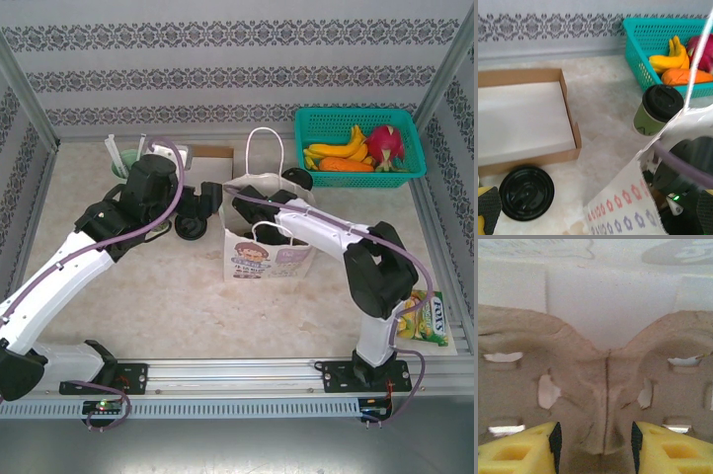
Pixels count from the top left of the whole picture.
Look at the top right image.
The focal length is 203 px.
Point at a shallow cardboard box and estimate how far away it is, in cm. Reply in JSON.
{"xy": [514, 118], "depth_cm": 42.5}
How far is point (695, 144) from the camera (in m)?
0.167
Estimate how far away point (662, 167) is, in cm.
19.8
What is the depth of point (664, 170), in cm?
19.0
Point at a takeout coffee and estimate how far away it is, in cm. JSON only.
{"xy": [660, 108], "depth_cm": 38.1}
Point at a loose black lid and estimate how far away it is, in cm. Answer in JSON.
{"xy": [526, 192], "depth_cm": 35.0}
